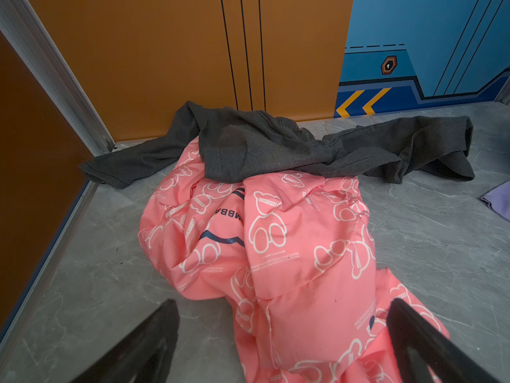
What two moves in the plane normal to the approach direction would put the TCP in line with the dark grey garment at [248, 143]? Tell me briefly. Just 5.1 cm to the left and 0.6 cm up.
lateral offset of the coral-pink printed cloth at [268, 242] from the gripper fingers? Tell me briefly. From here, 1.7 cm to the left.
How far does the hand need to go straight ahead to be even with the dark grey garment at [248, 143]? Tell me briefly. 23.8 cm in the pointing direction.
